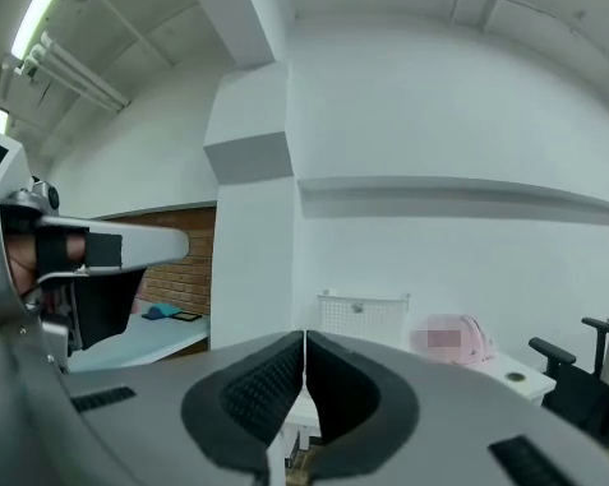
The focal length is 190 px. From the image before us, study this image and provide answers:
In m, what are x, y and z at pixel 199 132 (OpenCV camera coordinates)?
(-0.687, -0.727, 1.070)

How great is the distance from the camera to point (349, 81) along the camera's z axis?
0.878 m

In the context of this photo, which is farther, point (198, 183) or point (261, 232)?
point (198, 183)

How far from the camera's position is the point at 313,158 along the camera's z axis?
0.854 m

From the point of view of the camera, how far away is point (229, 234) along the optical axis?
867 millimetres

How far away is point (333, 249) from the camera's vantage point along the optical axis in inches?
37.34

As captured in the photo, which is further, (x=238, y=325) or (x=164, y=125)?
(x=164, y=125)

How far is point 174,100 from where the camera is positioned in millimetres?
1196

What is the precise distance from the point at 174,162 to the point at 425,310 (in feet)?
5.605

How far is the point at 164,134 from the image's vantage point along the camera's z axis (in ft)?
3.780

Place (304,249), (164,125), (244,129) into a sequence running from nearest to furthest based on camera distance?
1. (244,129)
2. (304,249)
3. (164,125)

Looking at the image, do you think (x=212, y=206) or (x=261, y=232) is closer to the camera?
(x=261, y=232)

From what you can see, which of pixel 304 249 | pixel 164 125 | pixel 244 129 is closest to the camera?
pixel 244 129

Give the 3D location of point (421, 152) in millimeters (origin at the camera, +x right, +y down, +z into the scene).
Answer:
(545, -420, 765)

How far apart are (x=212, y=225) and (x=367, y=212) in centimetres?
89.3

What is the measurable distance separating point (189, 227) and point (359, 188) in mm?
1062

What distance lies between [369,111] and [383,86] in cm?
22.4

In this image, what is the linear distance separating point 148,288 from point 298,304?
1.164 m

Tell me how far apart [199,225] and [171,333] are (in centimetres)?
66.2

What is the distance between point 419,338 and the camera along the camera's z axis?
2.626 ft

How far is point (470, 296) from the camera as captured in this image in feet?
2.550

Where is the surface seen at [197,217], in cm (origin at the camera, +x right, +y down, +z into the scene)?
(-68.6, -16.3, 113.7)

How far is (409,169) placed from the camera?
2.524ft
